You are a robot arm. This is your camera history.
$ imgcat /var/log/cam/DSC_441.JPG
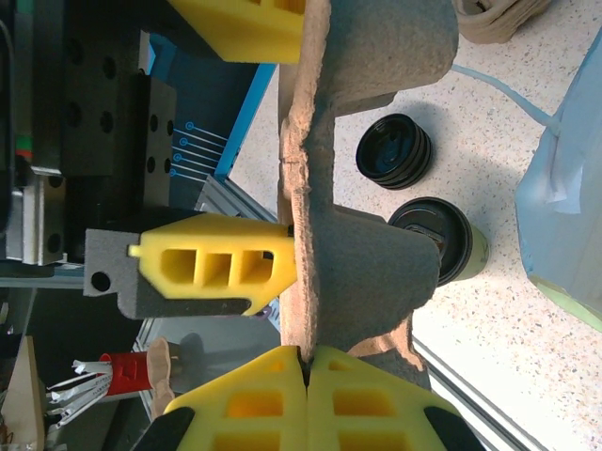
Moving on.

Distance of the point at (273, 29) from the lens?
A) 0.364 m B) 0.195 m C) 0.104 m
C

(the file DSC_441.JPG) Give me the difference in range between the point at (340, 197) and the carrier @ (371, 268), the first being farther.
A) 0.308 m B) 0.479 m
B

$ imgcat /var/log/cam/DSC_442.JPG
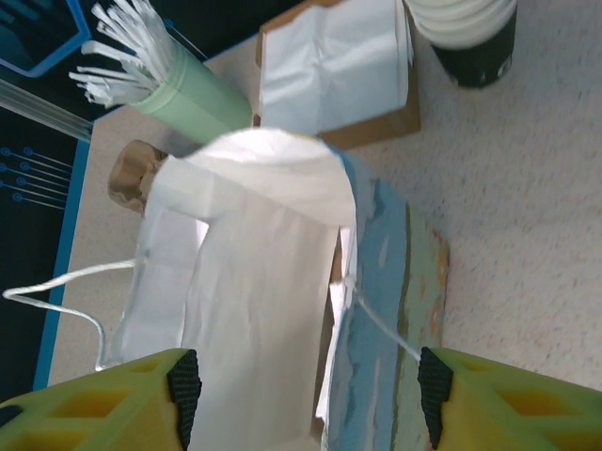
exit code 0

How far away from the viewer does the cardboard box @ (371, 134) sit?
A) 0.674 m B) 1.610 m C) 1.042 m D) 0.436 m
D

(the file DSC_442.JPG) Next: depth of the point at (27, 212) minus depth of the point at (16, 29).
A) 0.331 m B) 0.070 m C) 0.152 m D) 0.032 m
C

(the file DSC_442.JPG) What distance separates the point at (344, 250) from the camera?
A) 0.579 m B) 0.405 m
B

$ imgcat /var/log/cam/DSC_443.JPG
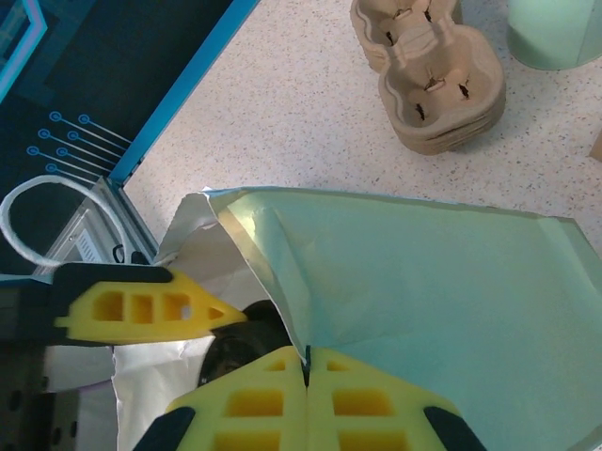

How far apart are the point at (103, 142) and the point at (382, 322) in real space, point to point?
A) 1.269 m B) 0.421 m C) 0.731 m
C

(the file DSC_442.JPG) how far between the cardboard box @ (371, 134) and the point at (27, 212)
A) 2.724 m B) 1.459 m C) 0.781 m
C

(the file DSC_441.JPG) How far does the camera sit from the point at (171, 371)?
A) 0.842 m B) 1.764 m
A

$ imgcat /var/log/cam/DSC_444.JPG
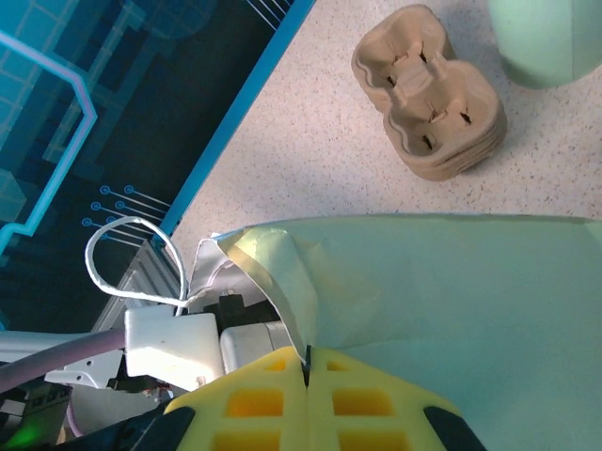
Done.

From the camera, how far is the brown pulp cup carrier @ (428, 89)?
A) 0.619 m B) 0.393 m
B

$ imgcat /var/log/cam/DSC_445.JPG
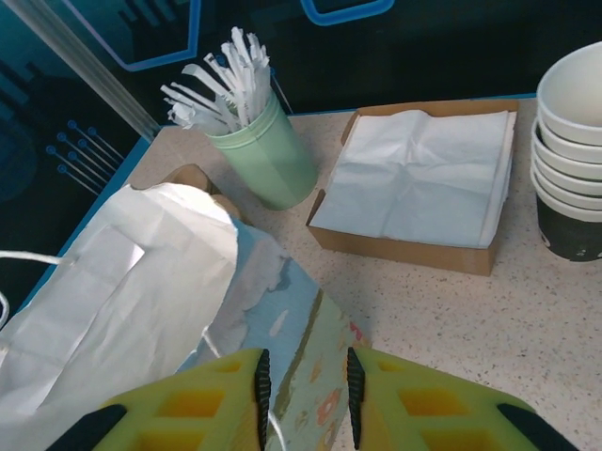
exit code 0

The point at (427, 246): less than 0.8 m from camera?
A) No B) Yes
B

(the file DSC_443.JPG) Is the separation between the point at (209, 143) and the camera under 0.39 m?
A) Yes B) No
B

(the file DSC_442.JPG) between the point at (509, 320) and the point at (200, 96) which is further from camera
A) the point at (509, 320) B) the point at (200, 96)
B

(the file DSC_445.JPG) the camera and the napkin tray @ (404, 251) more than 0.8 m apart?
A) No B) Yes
A

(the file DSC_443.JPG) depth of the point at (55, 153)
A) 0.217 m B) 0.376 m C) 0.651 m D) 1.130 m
C

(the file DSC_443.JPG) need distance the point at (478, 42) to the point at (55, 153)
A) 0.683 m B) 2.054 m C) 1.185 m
A

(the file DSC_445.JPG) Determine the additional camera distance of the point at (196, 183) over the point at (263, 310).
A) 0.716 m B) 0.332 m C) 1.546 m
B

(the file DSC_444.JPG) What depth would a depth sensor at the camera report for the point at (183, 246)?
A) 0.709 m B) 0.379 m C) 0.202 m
A

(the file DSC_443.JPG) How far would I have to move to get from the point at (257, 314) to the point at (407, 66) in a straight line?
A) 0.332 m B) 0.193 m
A

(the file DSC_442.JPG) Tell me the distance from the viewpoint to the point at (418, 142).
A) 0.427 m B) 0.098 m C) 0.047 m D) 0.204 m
A

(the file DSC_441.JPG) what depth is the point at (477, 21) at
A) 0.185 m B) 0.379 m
B

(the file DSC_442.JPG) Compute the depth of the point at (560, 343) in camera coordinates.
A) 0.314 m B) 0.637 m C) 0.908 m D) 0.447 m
A

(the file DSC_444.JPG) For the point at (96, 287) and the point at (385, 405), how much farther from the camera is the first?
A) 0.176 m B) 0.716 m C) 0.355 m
B

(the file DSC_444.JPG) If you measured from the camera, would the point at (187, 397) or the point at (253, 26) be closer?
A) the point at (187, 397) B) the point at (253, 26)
A

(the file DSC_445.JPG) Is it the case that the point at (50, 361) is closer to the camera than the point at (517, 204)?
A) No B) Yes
B

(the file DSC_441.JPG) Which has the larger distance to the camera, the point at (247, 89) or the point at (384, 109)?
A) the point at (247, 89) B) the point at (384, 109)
A

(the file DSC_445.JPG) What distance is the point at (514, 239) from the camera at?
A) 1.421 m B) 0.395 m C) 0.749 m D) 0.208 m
B

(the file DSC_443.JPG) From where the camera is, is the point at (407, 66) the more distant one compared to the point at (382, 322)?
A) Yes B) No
A

